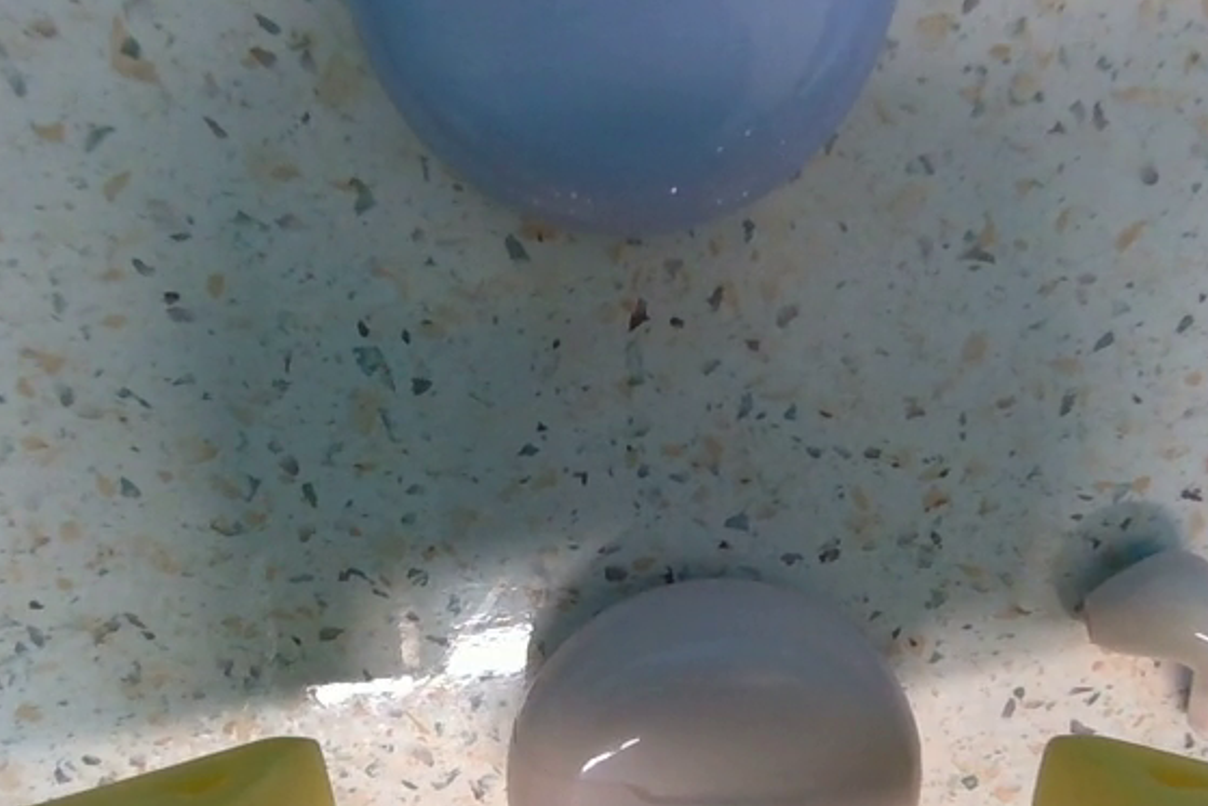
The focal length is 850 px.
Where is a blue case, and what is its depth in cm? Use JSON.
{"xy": [623, 50], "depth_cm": 6.9}
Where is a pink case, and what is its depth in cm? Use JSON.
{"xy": [714, 759], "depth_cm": 9.6}
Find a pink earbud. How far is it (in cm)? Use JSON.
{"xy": [1168, 619], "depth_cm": 10.1}
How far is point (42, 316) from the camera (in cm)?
9.2
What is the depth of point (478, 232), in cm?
9.2
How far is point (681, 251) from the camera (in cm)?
9.4
